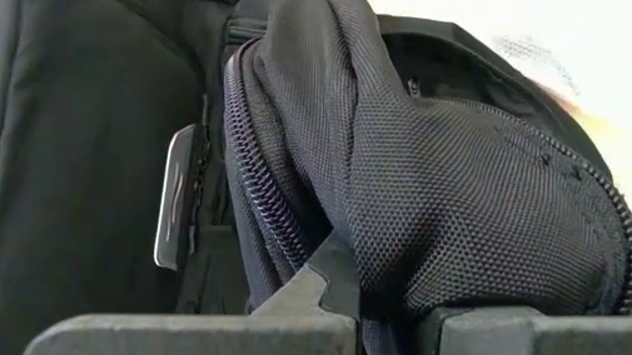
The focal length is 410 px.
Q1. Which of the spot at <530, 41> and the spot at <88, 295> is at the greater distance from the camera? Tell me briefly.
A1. The spot at <530, 41>, it's more distant.

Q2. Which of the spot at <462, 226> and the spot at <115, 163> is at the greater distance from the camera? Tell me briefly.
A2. The spot at <115, 163>, it's more distant.

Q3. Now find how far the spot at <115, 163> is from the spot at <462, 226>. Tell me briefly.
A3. 278 mm or so.

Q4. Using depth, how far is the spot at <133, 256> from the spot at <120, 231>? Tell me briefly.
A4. About 21 mm.

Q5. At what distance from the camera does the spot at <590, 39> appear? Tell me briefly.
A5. 332 mm.

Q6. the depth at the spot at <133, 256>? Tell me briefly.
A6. Maybe 305 mm.

